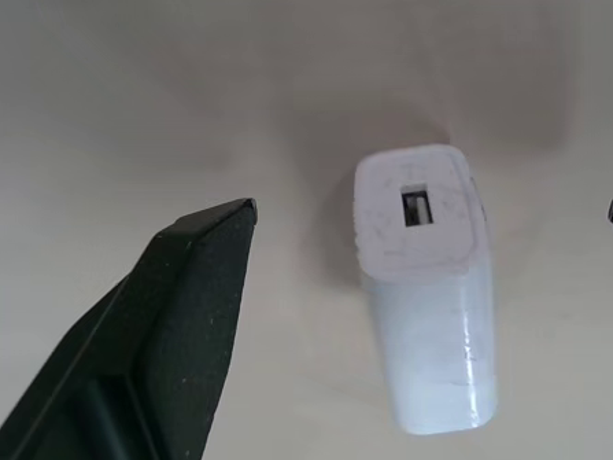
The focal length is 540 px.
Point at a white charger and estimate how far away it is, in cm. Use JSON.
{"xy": [425, 286], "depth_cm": 8.5}
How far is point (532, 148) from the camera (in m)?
0.108
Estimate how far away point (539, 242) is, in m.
0.117
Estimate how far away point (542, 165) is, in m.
0.110
